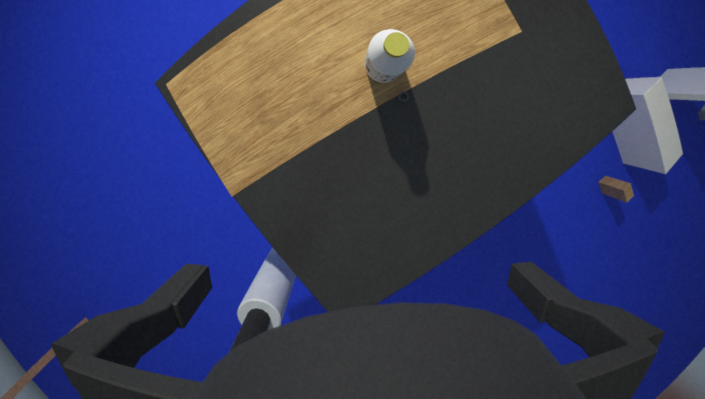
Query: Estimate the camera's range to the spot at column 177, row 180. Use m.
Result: Approximately 1.490 m
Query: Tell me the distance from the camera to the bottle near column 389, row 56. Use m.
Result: Approximately 0.375 m
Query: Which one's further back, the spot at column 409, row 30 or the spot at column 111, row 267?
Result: The spot at column 111, row 267
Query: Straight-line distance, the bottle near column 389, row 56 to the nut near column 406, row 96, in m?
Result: Approximately 0.138 m
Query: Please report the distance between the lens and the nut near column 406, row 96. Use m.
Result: Approximately 0.506 m
